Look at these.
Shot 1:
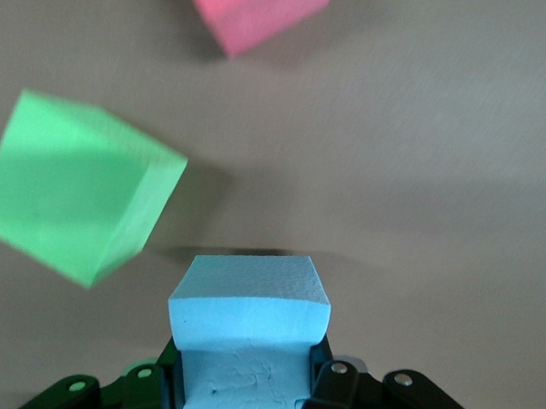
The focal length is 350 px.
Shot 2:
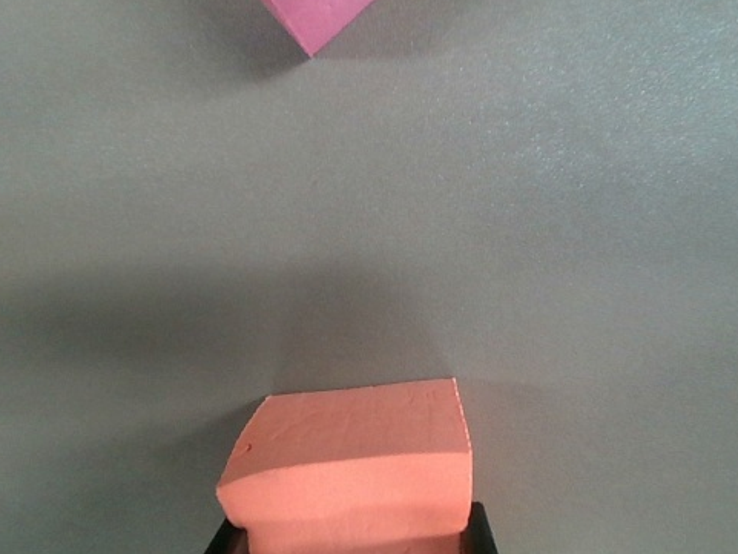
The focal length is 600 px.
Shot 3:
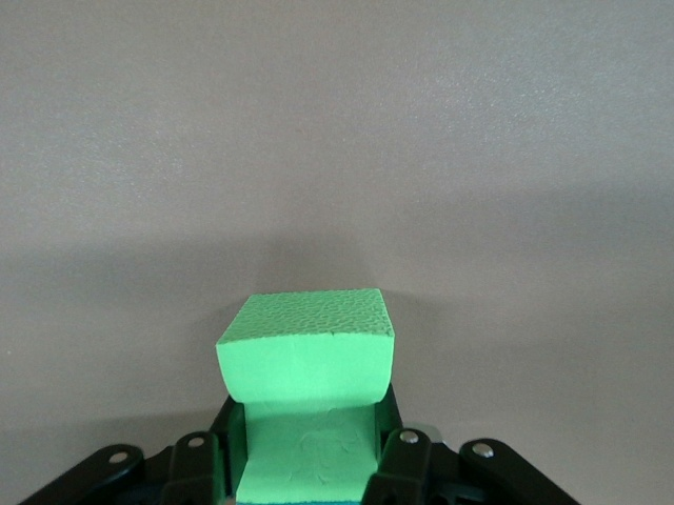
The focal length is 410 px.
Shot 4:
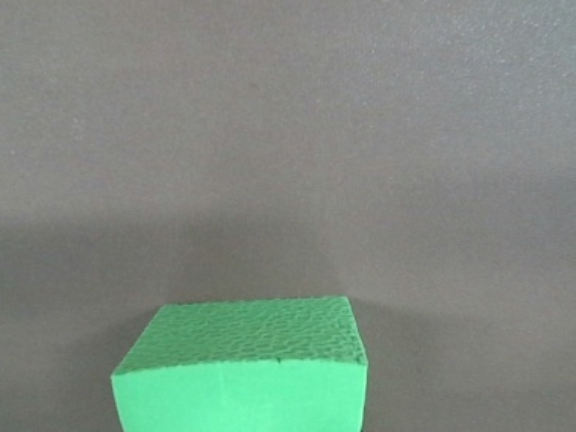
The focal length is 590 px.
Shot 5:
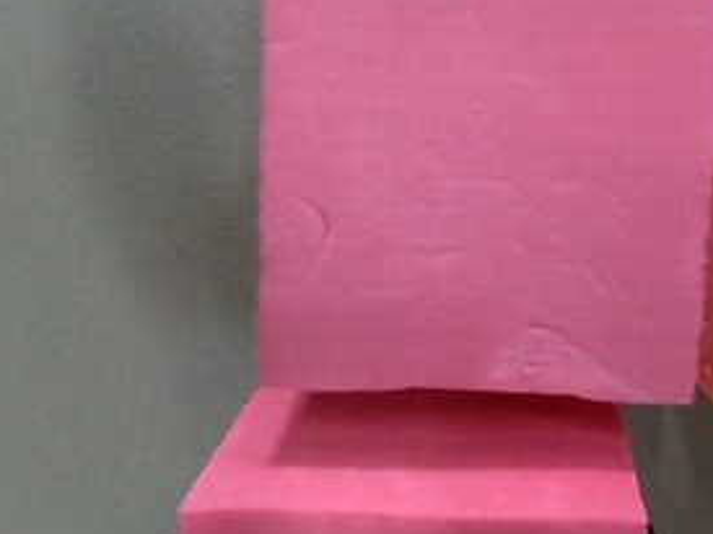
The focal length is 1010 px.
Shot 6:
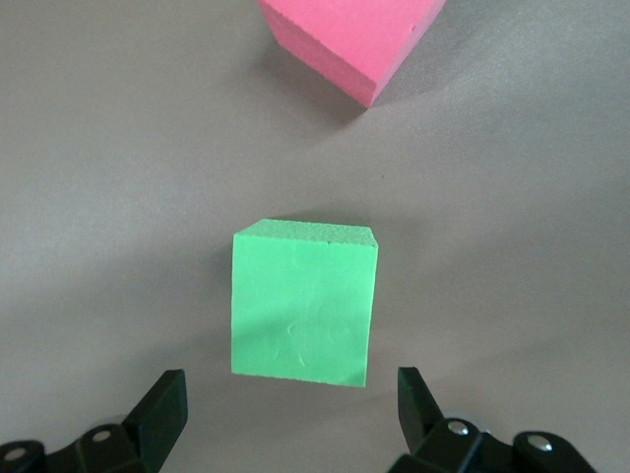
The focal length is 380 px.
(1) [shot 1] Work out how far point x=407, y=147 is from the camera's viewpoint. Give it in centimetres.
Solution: 19.6 cm
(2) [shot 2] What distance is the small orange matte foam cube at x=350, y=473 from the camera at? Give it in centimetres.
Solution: 13.1 cm
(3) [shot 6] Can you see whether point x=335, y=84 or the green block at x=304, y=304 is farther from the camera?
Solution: point x=335, y=84
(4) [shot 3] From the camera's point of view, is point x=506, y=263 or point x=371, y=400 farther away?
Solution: point x=506, y=263
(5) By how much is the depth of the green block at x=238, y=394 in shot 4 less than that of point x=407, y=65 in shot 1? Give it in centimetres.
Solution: 6.4 cm
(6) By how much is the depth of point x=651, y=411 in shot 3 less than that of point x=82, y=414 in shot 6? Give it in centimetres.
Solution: 4.4 cm
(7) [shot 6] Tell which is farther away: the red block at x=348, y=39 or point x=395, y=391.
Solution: point x=395, y=391
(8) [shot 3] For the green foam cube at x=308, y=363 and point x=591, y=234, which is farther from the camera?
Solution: point x=591, y=234
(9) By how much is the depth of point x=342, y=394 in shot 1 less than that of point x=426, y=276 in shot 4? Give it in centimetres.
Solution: 8.8 cm
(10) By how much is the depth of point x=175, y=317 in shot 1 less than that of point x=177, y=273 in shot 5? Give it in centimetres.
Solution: 7.4 cm
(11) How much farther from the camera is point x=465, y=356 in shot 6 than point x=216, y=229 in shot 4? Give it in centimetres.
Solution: 3.1 cm
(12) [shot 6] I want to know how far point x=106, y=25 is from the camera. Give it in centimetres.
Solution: 20.1 cm
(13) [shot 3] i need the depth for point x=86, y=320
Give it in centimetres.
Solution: 19.2 cm
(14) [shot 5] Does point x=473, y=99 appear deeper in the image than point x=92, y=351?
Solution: no
